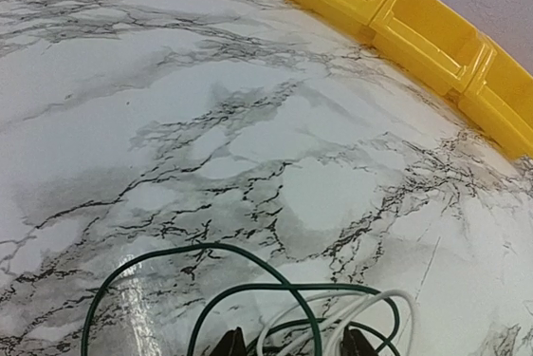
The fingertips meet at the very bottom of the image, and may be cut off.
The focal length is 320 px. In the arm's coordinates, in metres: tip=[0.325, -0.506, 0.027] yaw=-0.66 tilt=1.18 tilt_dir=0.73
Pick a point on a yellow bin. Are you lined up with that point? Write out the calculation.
Yellow bin: pixel (424, 47)
Going straight down, the gripper lands at: (277, 351)
Gap right in the picture ≈ 0.139 m
Gap up in the picture ≈ 0.273 m
Picture right, in the arm's axes = (cos(yaw), sin(yaw)) = (cos(-0.66), sin(-0.66)) = (0.790, -0.613)
Picture up, in the arm's axes = (-sin(yaw), cos(yaw)) = (0.613, 0.790)
Move = gap right × picture right + gap up × picture up = 0.139 × (0.790, -0.613) + 0.273 × (0.613, 0.790) = (0.277, 0.130) m
Goal = tip + move = (0.325, -0.506) + (0.277, 0.130) = (0.602, -0.376) m
Length of the move = √(0.277² + 0.130²) = 0.306 m
Lined up (within 0.02 m)? 0.306 ≥ 0.02, so no
